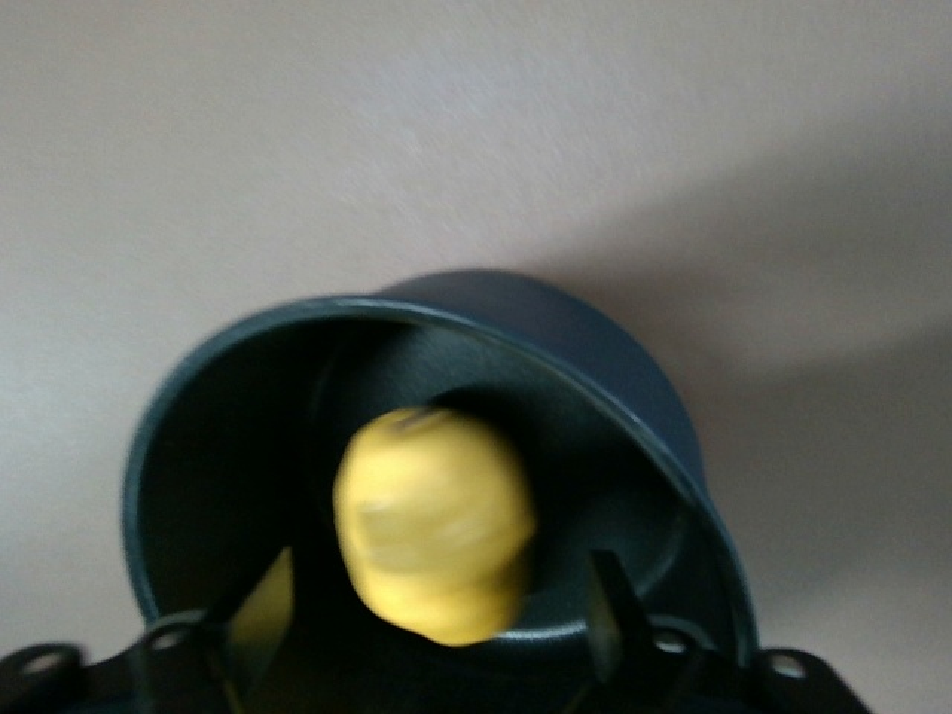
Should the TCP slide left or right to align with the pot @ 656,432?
Hmm, right.
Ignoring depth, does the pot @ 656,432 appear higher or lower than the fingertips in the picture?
In the picture, the pot @ 656,432 appears higher than the fingertips.
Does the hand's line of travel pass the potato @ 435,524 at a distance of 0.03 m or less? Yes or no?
Yes
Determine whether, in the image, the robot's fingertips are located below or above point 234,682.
The robot's fingertips appear above point 234,682 in the image.
